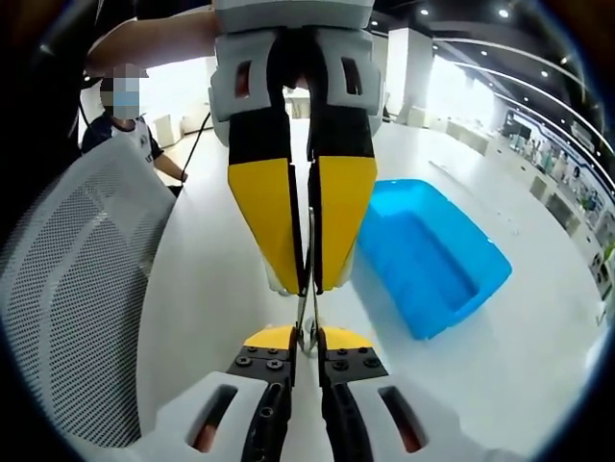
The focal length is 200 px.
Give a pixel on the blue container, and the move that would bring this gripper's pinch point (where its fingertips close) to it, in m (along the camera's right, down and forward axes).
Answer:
(432, 258), offset (0.135, -0.036, 0.073)

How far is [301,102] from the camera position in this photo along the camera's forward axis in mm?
2020

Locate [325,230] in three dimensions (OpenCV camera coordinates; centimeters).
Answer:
(0.5, -0.2, 6.6)

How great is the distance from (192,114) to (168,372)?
15.513 ft

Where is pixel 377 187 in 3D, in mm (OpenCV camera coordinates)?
(75, -54, 213)

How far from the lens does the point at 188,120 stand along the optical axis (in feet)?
10.73

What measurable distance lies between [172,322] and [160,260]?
0.09m

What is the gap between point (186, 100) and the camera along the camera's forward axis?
2.92 m

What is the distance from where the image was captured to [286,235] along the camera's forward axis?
0.07 m

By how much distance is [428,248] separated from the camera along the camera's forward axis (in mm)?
209

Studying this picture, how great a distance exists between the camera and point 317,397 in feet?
0.35

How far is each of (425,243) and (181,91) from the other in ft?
15.52

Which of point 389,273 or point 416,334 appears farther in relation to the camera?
point 389,273

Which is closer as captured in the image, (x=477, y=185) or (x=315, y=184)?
(x=315, y=184)

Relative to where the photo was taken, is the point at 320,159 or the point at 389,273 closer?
the point at 320,159

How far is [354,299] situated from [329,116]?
5.69 inches

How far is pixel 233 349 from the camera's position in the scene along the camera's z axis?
0.423 ft

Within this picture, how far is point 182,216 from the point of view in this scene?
0.25 m
